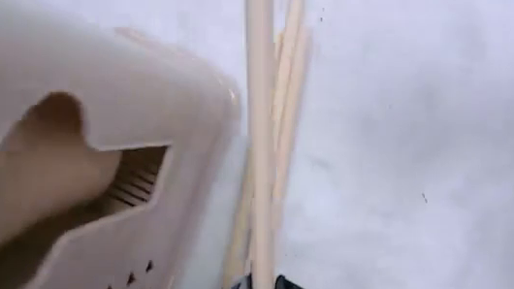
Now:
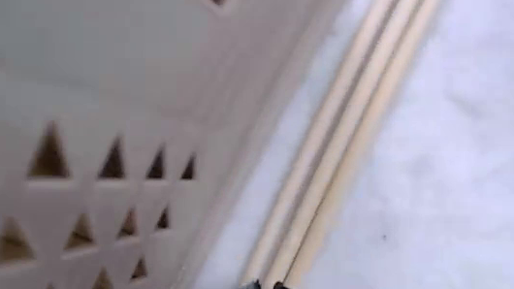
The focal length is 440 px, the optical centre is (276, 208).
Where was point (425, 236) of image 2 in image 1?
[319, 248]
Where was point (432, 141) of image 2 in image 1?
[310, 188]
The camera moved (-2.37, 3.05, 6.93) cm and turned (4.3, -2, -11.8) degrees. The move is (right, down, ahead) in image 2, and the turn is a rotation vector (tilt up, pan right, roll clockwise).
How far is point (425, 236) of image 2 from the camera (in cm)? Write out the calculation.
Match in image 1: (319, 248)
Lens distortion: small
Without the rotation = (319, 248) rotated by (-4.3, 2, 11.8) degrees = (322, 291)
Parallax in x = 322 − 425 = -103 px
Pixels from centre = 322 − 276 = 46 px
Depth = (focal length × move right − pixels from centre × move ahead) / parallax = (440 × (-2.37) − 46 × 6.93) / (-103) = (-1042.8 − 318.78) / (-103) = -1361.58 / (-103) = 13.2 cm
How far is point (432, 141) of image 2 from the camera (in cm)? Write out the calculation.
Match in image 1: (310, 188)
Lens distortion: small
Without the rotation = (310, 188) rotated by (-4.3, 2, 11.8) degrees = (325, 230)
Parallax in x = 325 − 432 = -107 px
Pixels from centre = 325 − 276 = 49 px
Depth = (focal length × move right − pixels from centre × move ahead) / parallax = (440 × (-2.37) − 49 × 6.93) / (-107) = (-1042.8 − 339.57) / (-107) = -1382.37 / (-107) = 12.9 cm
